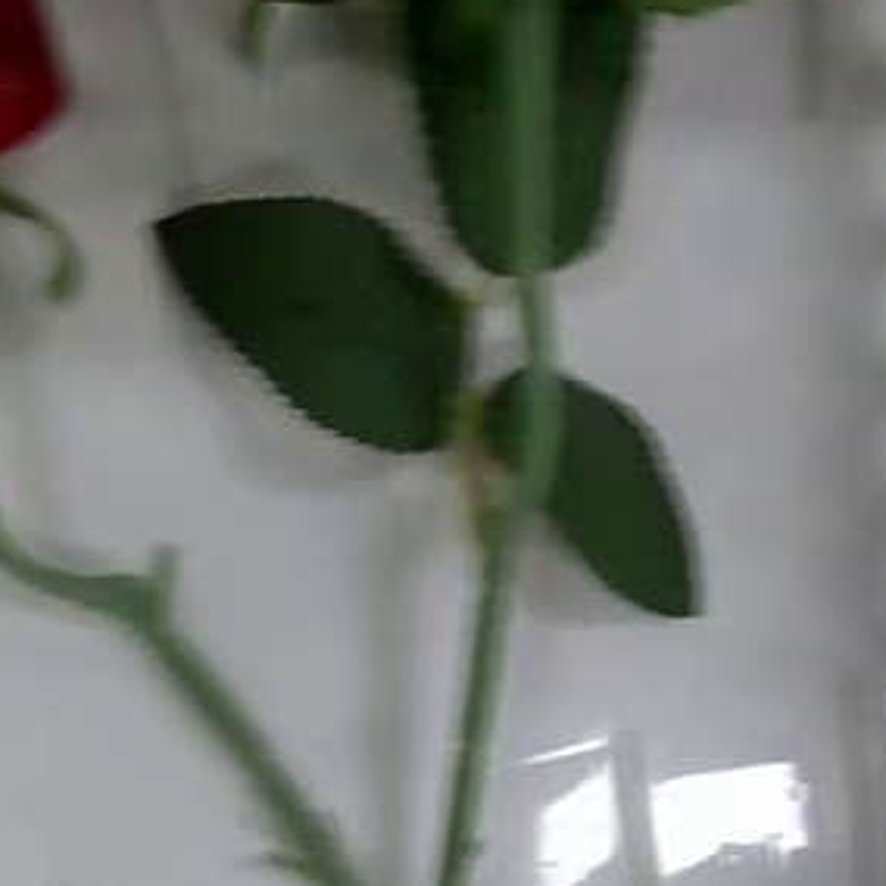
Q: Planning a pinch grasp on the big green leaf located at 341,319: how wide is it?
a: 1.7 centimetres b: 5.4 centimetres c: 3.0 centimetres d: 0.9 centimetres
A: c
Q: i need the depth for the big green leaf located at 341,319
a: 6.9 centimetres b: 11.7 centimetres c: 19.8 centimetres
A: c
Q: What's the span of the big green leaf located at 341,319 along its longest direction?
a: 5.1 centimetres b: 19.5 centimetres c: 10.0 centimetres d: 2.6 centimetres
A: a
